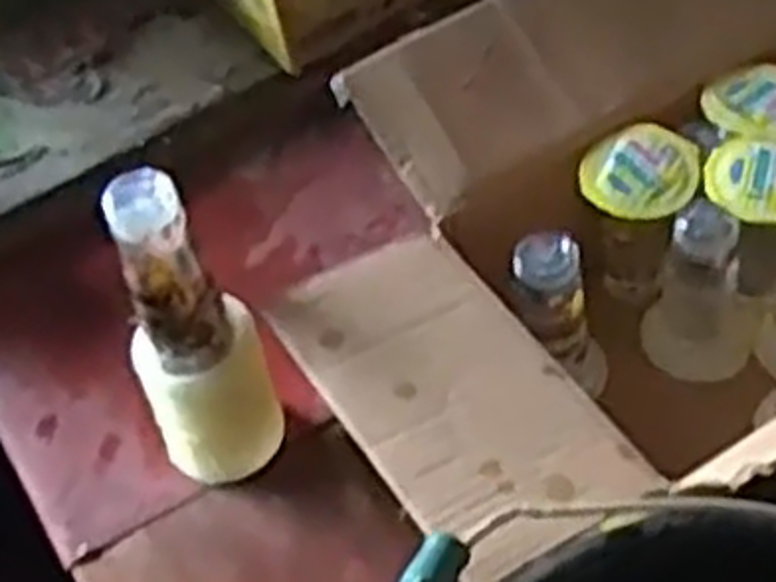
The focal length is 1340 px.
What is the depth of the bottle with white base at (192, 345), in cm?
81.4
